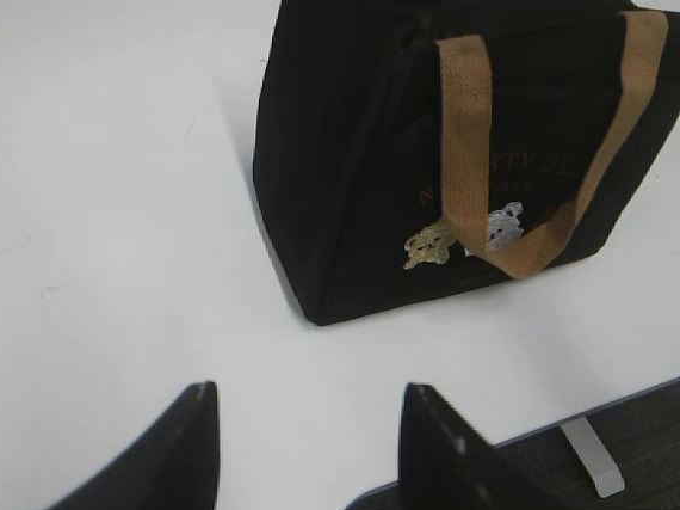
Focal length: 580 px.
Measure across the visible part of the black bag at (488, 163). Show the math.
True span ≈ 26.8 cm
Edges: (253, 163), (653, 163)
Span in pixels = 653 - 253 = 400 px
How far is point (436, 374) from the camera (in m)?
0.387
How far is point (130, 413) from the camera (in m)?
0.363
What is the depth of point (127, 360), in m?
0.385
